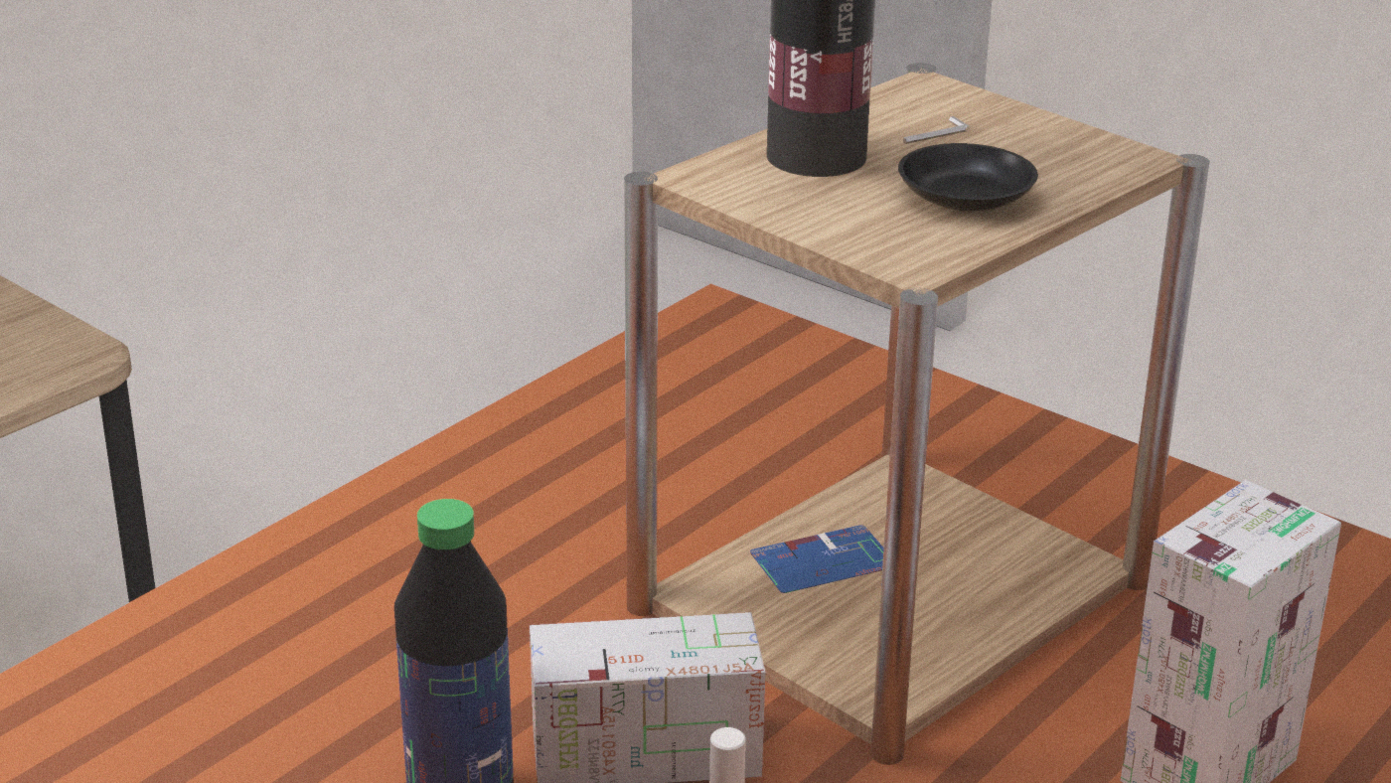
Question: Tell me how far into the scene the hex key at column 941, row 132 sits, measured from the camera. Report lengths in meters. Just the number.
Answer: 1.3

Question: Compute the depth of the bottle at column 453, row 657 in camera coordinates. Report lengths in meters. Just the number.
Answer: 1.2

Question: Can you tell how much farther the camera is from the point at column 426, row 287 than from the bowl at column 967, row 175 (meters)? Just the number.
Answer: 1.9

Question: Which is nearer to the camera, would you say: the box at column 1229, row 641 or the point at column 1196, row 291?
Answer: box at column 1229, row 641

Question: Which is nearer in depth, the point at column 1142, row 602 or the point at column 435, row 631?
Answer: point at column 435, row 631

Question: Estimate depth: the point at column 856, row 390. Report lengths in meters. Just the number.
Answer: 1.7

